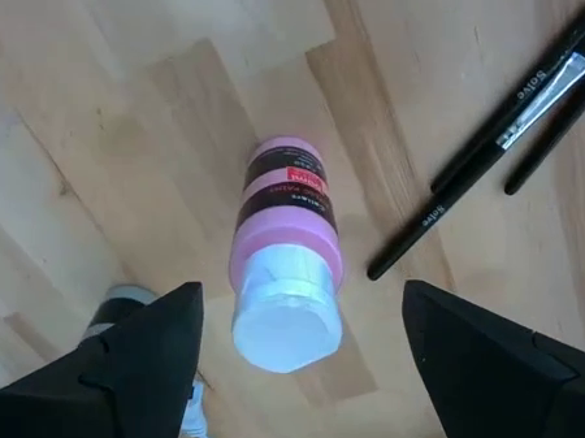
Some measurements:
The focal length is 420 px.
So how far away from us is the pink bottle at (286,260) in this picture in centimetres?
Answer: 11.0
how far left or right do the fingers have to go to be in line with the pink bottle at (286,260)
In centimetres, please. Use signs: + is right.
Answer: -0.7
